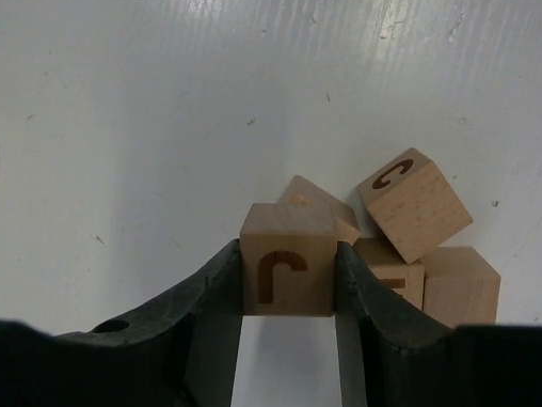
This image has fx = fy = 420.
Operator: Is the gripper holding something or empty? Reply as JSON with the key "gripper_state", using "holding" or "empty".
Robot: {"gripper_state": "holding"}
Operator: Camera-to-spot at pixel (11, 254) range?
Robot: 20.2 centimeters.
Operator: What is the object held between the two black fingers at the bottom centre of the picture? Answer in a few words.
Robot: A wooden letter block
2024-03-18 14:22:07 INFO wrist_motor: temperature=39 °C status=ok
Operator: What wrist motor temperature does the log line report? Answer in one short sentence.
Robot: The log line reports a wrist motor temperature of 39 °C.
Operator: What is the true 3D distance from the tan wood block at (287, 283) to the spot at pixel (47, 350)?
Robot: Roughly 9.3 centimeters.
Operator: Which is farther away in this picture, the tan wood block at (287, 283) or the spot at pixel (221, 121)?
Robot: The spot at pixel (221, 121) is further away.
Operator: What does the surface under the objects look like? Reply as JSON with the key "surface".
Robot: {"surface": "smooth, pale grey or white, with small specks of debris"}
